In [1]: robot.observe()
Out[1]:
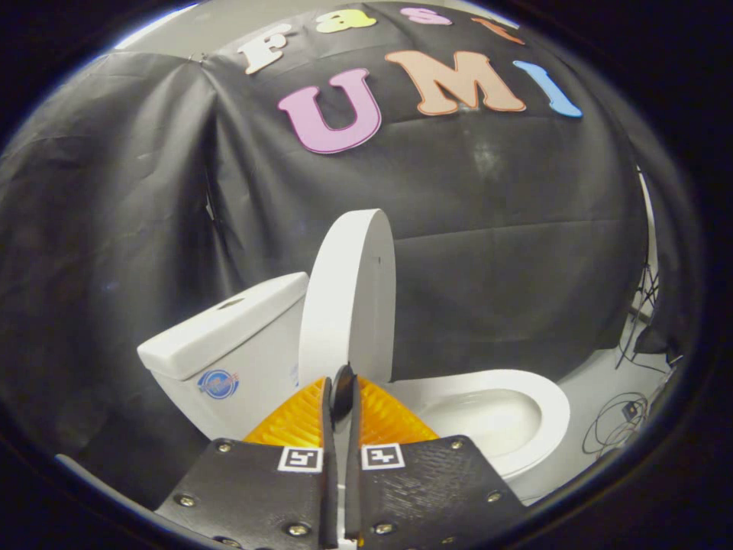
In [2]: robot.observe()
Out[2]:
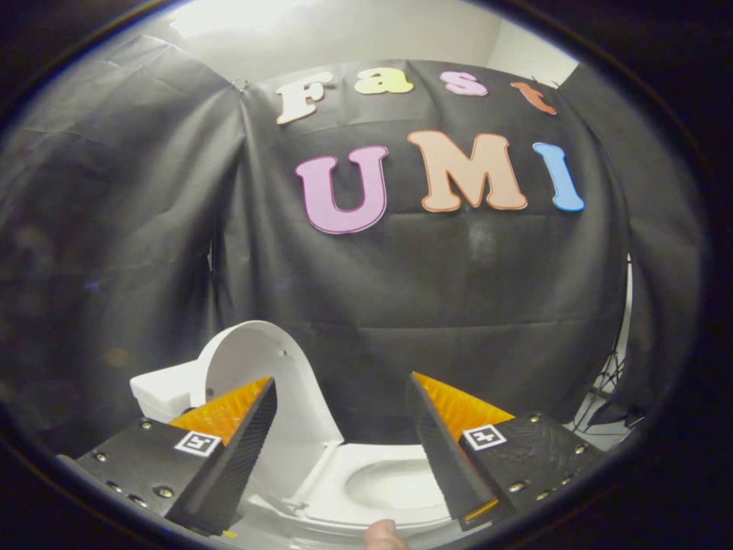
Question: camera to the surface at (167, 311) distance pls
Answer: I'd say 0.491 m.

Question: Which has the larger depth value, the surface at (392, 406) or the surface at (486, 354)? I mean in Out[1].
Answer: My answer is the surface at (486, 354).

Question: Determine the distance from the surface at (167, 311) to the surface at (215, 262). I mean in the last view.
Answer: 0.248 m

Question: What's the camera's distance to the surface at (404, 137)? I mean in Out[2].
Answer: Close to 0.677 m.

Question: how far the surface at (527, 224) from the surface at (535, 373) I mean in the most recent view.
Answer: Around 0.480 m.

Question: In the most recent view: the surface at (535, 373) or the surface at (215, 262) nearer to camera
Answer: Going with the surface at (535, 373).

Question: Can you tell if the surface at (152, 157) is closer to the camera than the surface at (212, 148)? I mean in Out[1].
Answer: yes

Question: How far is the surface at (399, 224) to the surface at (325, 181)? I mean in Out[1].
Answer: Looks like 0.236 m.

